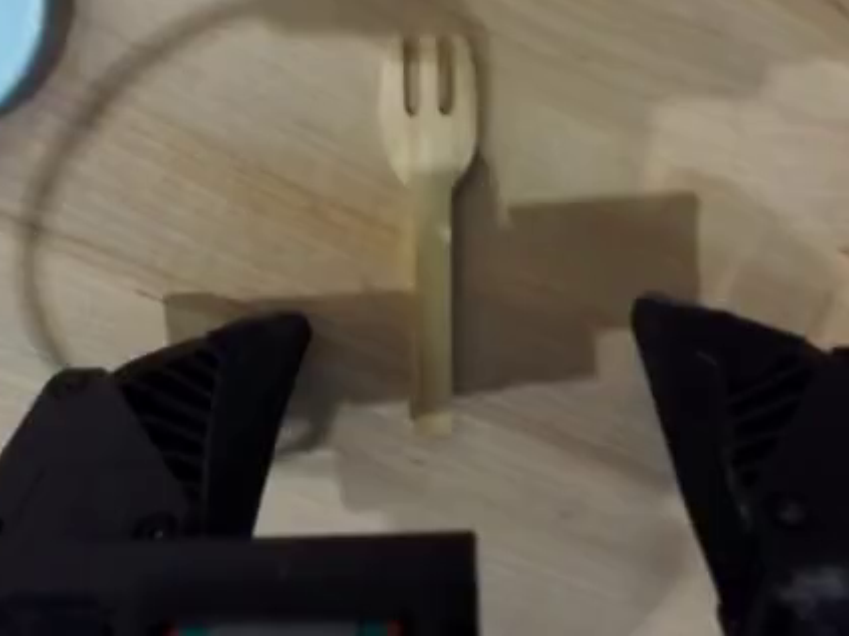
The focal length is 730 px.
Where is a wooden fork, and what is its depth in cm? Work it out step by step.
Pixel: (426, 71)
Edge pixels: (428, 37), (428, 430)
Size in pixels = 430 - 37 = 393 px
Physical size ≈ 11.0 cm
Distance = focal length × physical size / size in pixels = 730 × 11.0 / 393 = 20.4 cm
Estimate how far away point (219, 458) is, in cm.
16.3
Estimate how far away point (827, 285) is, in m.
0.219
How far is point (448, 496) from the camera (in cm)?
23.0
